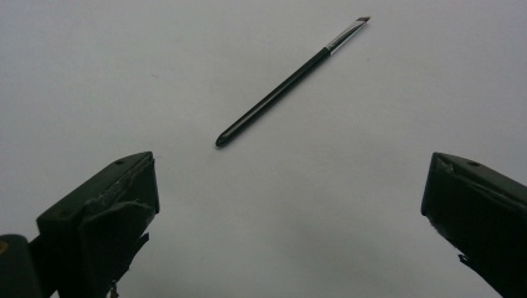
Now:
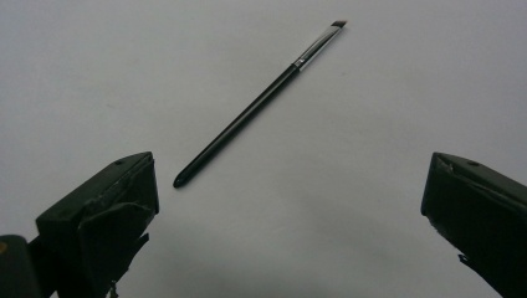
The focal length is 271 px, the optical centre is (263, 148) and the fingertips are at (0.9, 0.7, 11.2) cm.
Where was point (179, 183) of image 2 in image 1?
[220, 143]
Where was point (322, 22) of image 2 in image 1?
[348, 17]
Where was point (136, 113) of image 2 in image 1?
[179, 83]
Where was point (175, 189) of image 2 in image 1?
[217, 148]
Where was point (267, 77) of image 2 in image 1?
[301, 58]
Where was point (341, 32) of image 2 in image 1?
[365, 26]
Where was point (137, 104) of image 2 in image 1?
[180, 76]
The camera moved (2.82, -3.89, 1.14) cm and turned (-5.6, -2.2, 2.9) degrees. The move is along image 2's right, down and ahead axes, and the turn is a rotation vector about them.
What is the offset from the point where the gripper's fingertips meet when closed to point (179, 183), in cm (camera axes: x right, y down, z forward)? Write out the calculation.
Same point in image 1: (220, 143)
Lens distortion: small
With the camera's turn undone = (220, 143) rotated by (5.6, 2.2, -2.9) degrees = (230, 118)
Shift in y = 118 - 183 = -65 px
Pixels from centre = 118 - 148 = -30 px
Depth = (focal length * move down - pixels from centre * move ahead) / shift = (271 * (-3.89) - (-30) * 1.14) / (-65) = (-1054.19 - (-34.2)) / (-65) = -1019.99 / (-65) = 15.7 cm
Right of the camera = (x - centre x) * depth / focal length = (179 - 263) * 15.7 / 271 = -4.9 cm
Down from the camera = (y - centre y) * depth / focal length = (183 - 148) * 15.7 / 271 = 2.0 cm
From the fingertips = (right, down, depth) - fingertips = (-4.9, 2.0, 15.7) - (0.9, 0.7, 11.2) = (-5.8, 1.3, 4.5) cm
Between the fingers? no
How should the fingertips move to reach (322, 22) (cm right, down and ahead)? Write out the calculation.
Same point in image 1: (348, 17)
Lens distortion: small
With the camera's turn undone = (348, 17) rotated by (5.6, 2.2, -2.9) degrees = (357, -24)
Shift in y = -24 - 22 = -46 px
Pixels from centre = -24 - 148 = -172 px
Depth = (focal length * move down - pixels from centre * move ahead) / shift = (271 * (-3.89) - (-172) * 1.14) / (-46) = (-1054.19 - (-196.08)) / (-46) = -858.11 / (-46) = 18.7 cm
Right of the camera = (x - centre x) * depth / focal length = (322 - 263) * 18.7 / 271 = 4.1 cm
Down from the camera = (y - centre y) * depth / focal length = (22 - 148) * 18.7 / 271 = -8.7 cm
From the fingertips = (right, down, depth) - fingertips = (4.1, -8.7, 18.7) - (0.9, 0.7, 11.2) = (3.2, -9.4, 7.5) cm
Between the fingers? no
